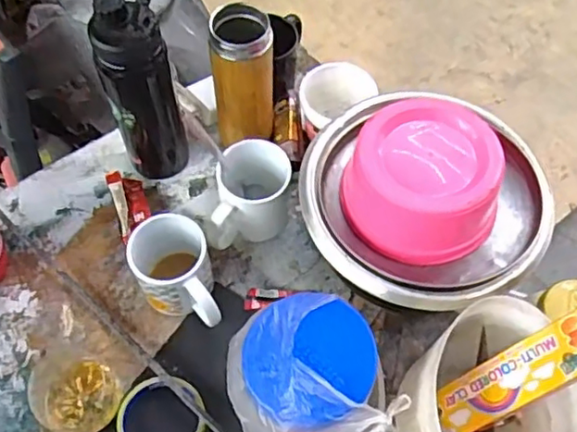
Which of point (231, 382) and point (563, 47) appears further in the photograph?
point (563, 47)

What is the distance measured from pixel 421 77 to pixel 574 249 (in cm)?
65.8

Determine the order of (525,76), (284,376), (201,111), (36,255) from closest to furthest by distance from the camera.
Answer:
1. (284,376)
2. (36,255)
3. (201,111)
4. (525,76)

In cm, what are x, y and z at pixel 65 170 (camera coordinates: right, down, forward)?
(-28.2, -5.7, 77.0)

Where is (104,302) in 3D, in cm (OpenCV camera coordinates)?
(-20.8, 9.7, 68.6)

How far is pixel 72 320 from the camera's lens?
67.9cm

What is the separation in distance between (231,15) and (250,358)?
35.6 centimetres

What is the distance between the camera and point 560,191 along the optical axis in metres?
1.619

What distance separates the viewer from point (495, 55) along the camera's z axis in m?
1.864

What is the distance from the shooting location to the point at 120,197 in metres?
0.729

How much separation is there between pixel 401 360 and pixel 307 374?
188mm

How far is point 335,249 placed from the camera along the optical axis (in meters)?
0.596

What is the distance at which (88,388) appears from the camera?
635 mm

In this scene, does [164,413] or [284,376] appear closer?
[284,376]

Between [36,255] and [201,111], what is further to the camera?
[201,111]

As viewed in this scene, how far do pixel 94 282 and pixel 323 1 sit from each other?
1.551 m

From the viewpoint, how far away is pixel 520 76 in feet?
5.974

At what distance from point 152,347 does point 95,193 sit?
0.708 feet

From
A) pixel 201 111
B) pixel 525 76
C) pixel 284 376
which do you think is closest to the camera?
pixel 284 376

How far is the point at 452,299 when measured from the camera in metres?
0.573

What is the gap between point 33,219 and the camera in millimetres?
738

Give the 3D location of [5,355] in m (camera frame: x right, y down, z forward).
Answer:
(-0.307, 0.151, 0.660)

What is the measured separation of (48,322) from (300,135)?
1.236 feet
